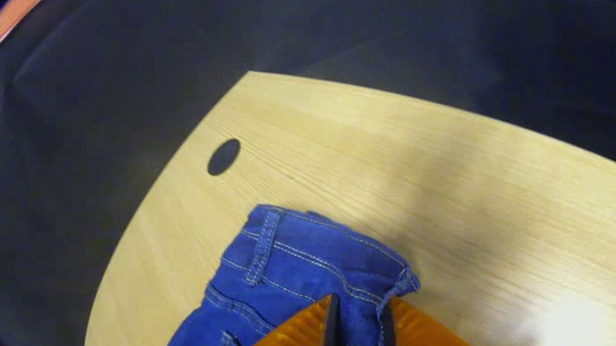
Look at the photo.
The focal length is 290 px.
The surface at (562, 60) is more remote from the camera than the wooden counter near (492, 194) by 193 mm.
Seen from the camera, the surface at (359, 144) lies at a depth of 207 mm.
From the viewpoint of this photo, the surface at (384, 276) is 140 mm away.
